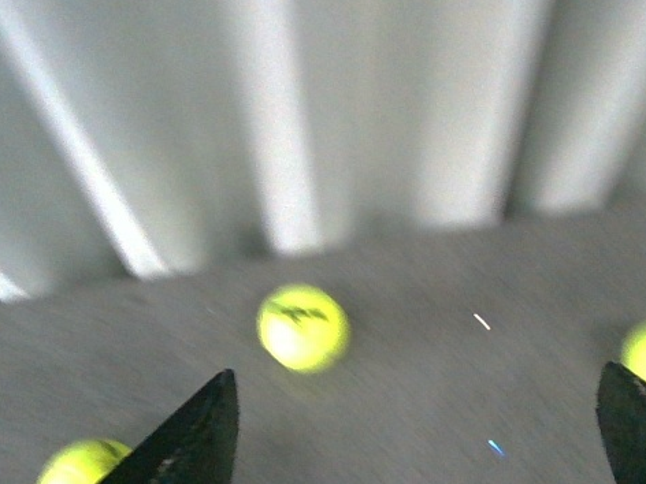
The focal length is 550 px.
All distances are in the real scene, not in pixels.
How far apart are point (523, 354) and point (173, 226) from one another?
0.343m

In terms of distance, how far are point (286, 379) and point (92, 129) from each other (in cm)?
25.5

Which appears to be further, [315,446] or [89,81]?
[315,446]

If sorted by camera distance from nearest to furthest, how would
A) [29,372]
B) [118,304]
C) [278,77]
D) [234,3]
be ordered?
[234,3], [278,77], [29,372], [118,304]

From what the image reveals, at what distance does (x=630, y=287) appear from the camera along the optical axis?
1.751 feet

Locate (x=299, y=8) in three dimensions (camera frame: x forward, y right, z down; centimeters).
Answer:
(36.8, -1.5, -15.2)

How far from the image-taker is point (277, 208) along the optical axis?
1.693ft

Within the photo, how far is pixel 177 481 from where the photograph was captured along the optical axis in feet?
0.248

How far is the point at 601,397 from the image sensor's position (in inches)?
3.75

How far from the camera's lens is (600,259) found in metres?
0.562

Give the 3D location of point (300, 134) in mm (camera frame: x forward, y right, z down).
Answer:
(451, -18, -86)

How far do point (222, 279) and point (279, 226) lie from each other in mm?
87

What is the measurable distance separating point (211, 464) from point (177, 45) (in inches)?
14.19

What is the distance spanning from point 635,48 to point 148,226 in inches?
16.97

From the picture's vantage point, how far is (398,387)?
18.55 inches

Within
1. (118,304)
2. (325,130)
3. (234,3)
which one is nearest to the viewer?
(234,3)

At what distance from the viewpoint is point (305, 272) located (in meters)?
0.567

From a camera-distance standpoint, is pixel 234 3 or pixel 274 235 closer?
pixel 234 3

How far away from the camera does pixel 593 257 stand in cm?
56.3

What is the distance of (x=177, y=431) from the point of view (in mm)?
81

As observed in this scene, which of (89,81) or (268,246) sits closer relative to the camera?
(89,81)

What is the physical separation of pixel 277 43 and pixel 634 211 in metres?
0.453

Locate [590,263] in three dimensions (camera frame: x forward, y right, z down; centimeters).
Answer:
(55.9, 28.3, 2.2)
